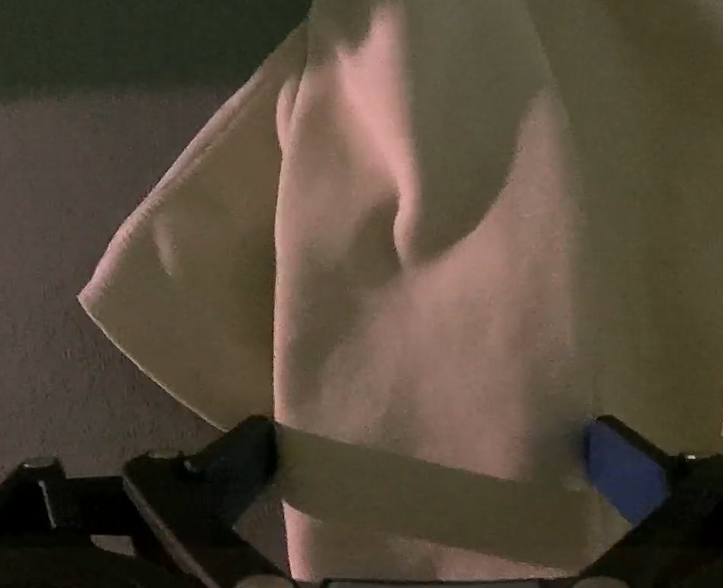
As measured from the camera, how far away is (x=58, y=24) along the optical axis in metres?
0.207

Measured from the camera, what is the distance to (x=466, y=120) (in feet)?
0.446

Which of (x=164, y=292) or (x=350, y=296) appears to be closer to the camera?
(x=350, y=296)

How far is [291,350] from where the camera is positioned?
0.134 meters

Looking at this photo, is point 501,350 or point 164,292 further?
point 164,292

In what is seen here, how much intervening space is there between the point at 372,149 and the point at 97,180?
0.356 feet

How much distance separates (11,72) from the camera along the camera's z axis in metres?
0.199

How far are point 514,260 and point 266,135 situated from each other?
0.295ft

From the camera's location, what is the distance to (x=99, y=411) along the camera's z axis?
16.4 cm

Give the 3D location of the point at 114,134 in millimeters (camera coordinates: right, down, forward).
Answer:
(-94, -58, 191)

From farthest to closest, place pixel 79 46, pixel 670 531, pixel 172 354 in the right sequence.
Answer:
pixel 79 46, pixel 172 354, pixel 670 531

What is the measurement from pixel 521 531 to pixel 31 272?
0.174 meters

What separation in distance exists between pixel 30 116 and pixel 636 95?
236mm

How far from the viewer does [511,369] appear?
12.8 cm

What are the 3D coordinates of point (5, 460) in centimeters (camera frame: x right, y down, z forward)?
(-12.0, 5.5, 15.6)

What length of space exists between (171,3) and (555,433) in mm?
221

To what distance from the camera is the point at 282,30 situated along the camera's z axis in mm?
209

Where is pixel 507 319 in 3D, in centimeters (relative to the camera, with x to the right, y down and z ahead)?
(3.4, 0.6, 12.9)

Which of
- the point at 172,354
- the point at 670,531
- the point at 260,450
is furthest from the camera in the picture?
the point at 172,354

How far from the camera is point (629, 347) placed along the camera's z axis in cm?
16.0

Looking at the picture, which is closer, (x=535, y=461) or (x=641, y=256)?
(x=535, y=461)

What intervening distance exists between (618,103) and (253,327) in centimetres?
14.6

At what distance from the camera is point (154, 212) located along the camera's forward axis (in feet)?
0.552
